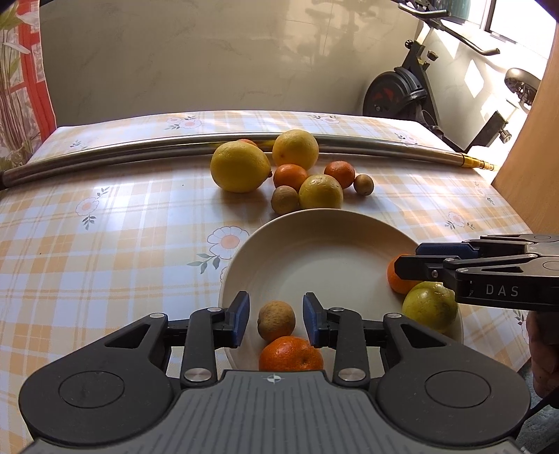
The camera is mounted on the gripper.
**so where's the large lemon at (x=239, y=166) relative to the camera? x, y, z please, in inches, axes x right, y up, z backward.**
(-1.4, 2.7, -10.0)

